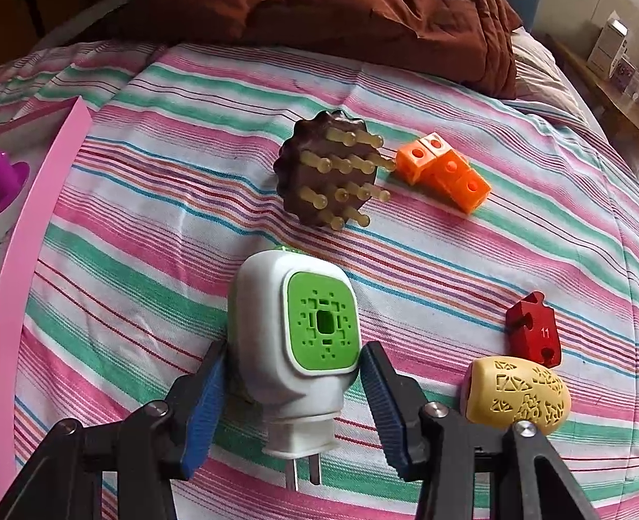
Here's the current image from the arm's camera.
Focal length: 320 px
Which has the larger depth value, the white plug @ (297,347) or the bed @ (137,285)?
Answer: The bed is the farther one.
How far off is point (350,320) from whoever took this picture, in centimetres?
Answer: It's about 11.1 centimetres away.
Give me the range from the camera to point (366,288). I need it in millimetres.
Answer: Around 162 millimetres.
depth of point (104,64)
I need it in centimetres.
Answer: Its depth is about 24.9 centimetres.
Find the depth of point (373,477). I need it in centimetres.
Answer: About 11.6 centimetres from the camera.
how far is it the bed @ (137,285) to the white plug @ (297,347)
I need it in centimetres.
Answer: They're about 9.9 centimetres apart.
